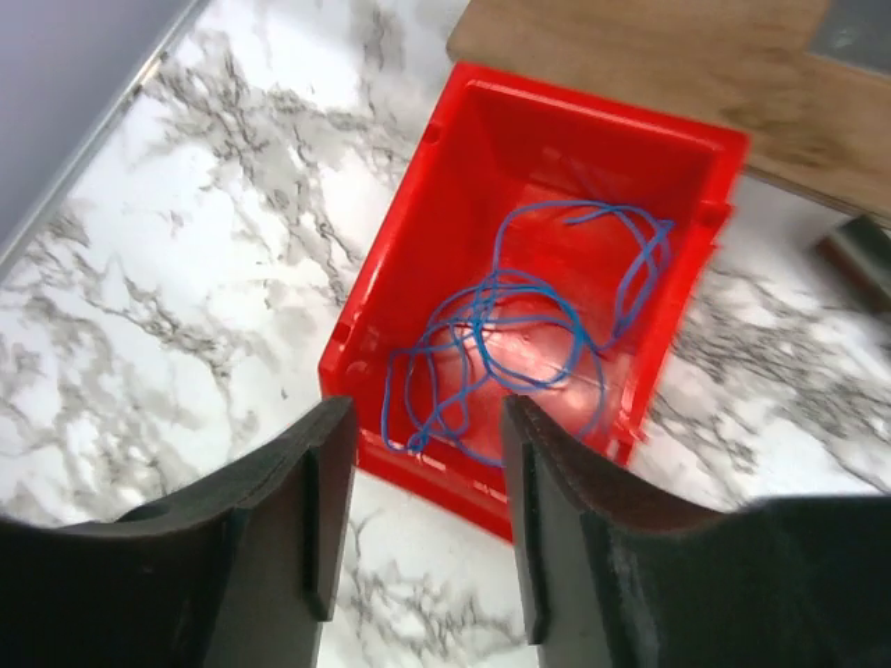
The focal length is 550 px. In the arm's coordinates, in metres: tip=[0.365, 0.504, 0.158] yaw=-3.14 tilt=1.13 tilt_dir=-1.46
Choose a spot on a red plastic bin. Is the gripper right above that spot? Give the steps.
Red plastic bin: at (508, 142)
Going straight down, the gripper lands at: (495, 436)
Error right in the picture ≈ 0.017 m
Error up in the picture ≈ 0.131 m
Picture right, in the arm's axes = (cos(yaw), sin(yaw)) = (cos(-3.14), sin(-3.14)) = (-1.000, -0.002)
Picture up, in the arm's axes = (-sin(yaw), cos(yaw)) = (0.002, -1.000)
Move = error right * picture right + error up * picture up = 0.017 * (-1.000, -0.002) + 0.131 * (0.002, -1.000) = (-0.017, -0.131) m
Target = tip + move = (0.365, 0.504) + (-0.017, -0.131) = (0.348, 0.373) m
Length of the move = sqrt((-0.017)^2 + (-0.131)^2) = 0.132 m
Lined up (within 0.02 m)? 0.132 >= 0.02, so no
